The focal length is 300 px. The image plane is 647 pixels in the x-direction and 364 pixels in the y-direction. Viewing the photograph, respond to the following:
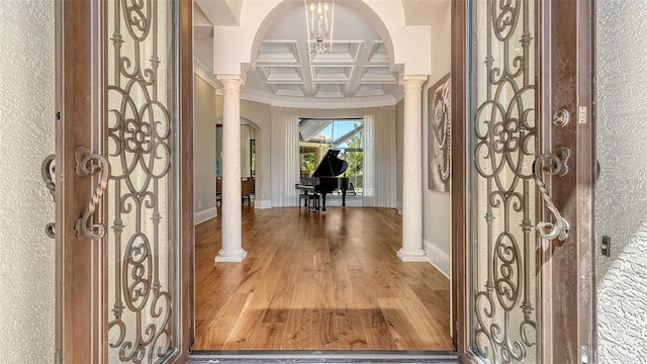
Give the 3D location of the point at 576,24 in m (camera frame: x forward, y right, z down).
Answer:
(0.93, 0.80, -0.50)

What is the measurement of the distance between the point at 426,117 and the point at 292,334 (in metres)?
2.89

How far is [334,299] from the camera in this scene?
7.81 feet

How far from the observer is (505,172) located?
4.54 ft

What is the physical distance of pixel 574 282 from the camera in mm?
932

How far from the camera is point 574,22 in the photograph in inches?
37.0

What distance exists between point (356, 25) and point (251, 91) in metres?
4.26

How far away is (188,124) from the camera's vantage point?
1583 millimetres

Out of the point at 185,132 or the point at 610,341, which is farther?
the point at 185,132

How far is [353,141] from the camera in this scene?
9367mm

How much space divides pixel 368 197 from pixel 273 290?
637 centimetres

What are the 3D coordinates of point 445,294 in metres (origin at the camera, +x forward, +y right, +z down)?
(2.52, 1.03, 0.96)

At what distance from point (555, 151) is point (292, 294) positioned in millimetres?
2101

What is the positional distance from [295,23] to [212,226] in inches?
150

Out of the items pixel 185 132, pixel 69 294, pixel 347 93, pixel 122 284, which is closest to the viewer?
pixel 69 294

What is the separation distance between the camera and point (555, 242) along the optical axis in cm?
98

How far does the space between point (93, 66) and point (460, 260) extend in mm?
1741

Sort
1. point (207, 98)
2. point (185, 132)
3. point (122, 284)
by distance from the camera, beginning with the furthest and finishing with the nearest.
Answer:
point (207, 98) → point (185, 132) → point (122, 284)

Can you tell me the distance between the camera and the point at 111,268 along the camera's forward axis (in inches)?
46.4

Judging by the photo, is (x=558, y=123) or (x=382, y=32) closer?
(x=558, y=123)

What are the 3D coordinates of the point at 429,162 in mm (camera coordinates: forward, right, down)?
(3523, 1255, -234)

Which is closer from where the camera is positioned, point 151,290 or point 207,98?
point 151,290

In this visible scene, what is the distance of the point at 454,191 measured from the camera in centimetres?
160
